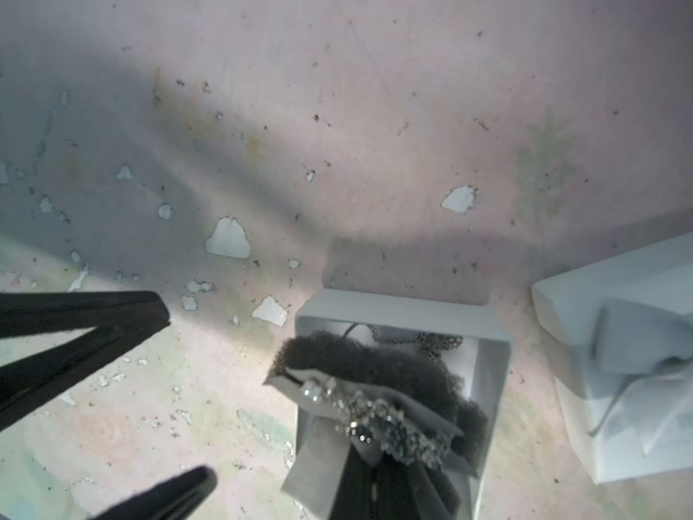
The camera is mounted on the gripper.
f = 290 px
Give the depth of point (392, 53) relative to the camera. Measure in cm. 10.7cm
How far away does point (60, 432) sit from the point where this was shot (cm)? 18.6cm
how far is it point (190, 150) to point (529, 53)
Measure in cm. 13.6cm
